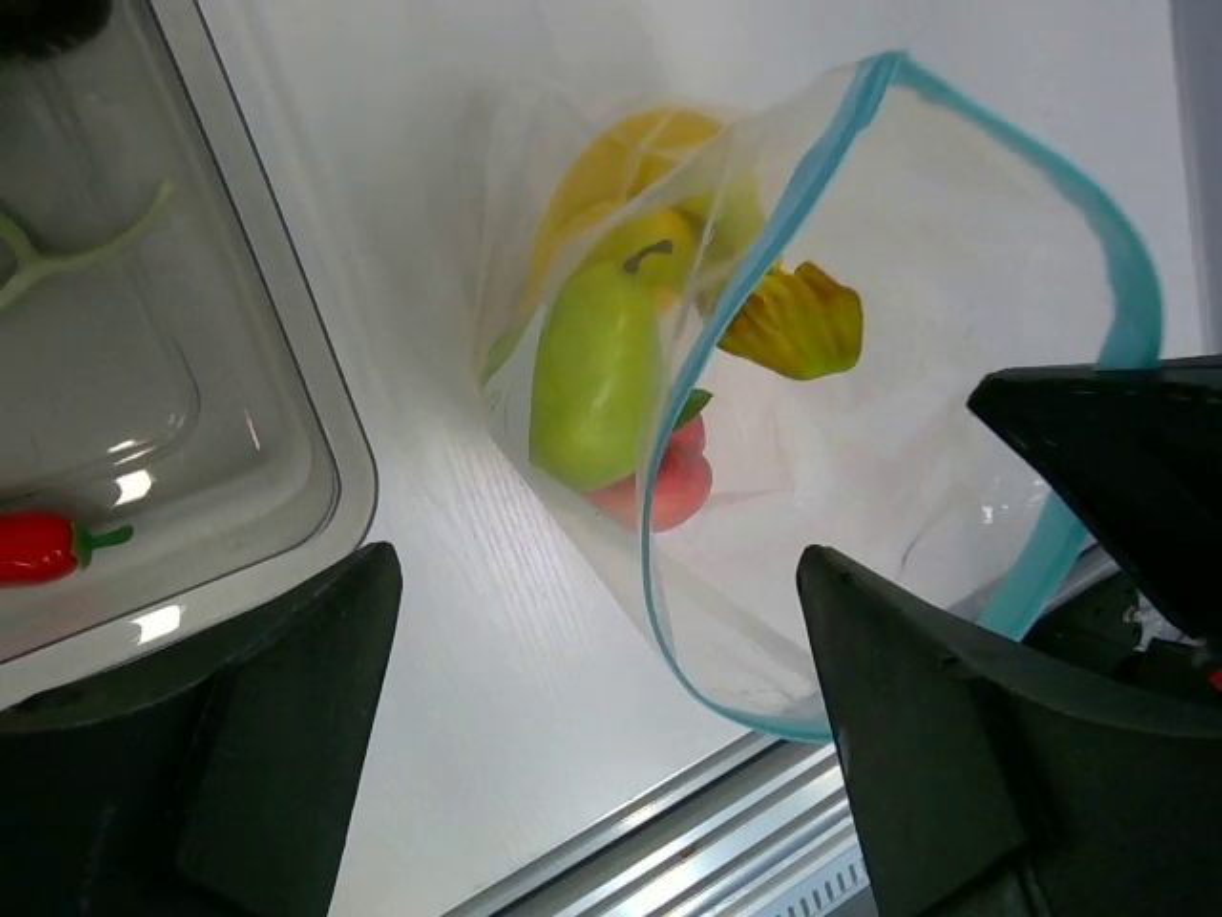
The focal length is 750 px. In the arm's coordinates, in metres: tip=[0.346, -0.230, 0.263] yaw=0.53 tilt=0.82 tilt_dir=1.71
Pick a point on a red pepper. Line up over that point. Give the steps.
Red pepper: at (44, 545)
Going straight down, the gripper lands at: (419, 444)
Gap right in the image: about -0.154 m
Gap up in the image: about -0.035 m
Image right, in the arm's axes = (cos(yaw), sin(yaw)) = (cos(0.53), sin(0.53)) = (0.863, 0.506)
Image up, in the arm's axes = (-sin(yaw), cos(yaw)) = (-0.506, 0.863)
Move = gap right * image right + gap up * image up = -0.154 * (0.863, 0.506) + (-0.035) * (-0.506, 0.863) = (-0.115, -0.108) m
New position = tip + move = (0.346, -0.230) + (-0.115, -0.108) = (0.231, -0.338) m
Length of the move = sqrt((-0.115)^2 + (-0.108)^2) = 0.158 m
Lined up to begin with (within 0.02 m)? 0.158 >= 0.02, so no
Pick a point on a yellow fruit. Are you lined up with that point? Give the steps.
Yellow fruit: at (799, 323)
Going straight down, the gripper lands at: (419, 444)
Gap right in the image: about 0.097 m
Gap up in the image: about 0.055 m
Image right, in the arm's axes = (cos(yaw), sin(yaw)) = (cos(0.53), sin(0.53)) = (0.863, 0.506)
Image up, in the arm's axes = (-sin(yaw), cos(yaw)) = (-0.506, 0.863)
Move = gap right * image right + gap up * image up = 0.097 * (0.863, 0.506) + 0.055 * (-0.506, 0.863) = (0.056, 0.097) m
New position = tip + move = (0.346, -0.230) + (0.056, 0.097) = (0.402, -0.133) m
Length of the move = sqrt(0.056^2 + 0.097^2) = 0.112 m
Lined up (within 0.02 m)? 0.112 >= 0.02, so no
